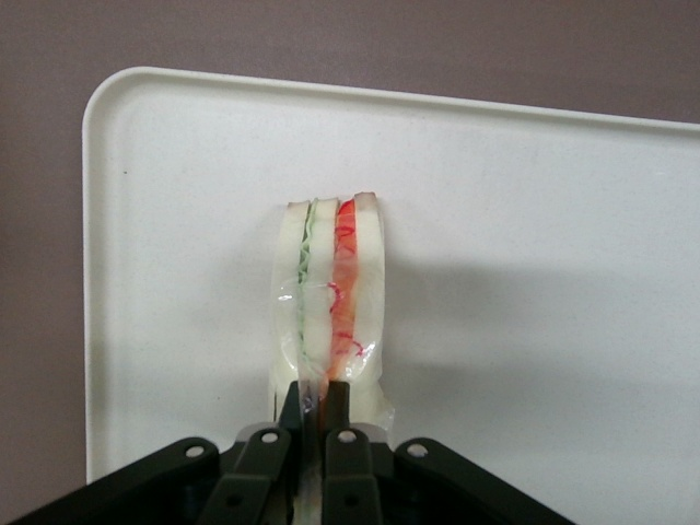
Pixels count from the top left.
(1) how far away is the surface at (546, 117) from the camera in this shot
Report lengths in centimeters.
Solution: Close to 21.6 centimeters.
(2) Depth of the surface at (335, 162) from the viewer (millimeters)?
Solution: Maybe 224 millimeters.
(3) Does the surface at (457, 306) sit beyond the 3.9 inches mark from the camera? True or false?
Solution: true
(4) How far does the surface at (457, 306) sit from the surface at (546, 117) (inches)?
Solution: It comes to 4.3 inches.
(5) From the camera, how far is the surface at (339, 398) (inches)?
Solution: It's roughly 5.6 inches from the lens.
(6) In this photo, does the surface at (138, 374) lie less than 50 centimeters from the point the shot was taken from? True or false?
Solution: true
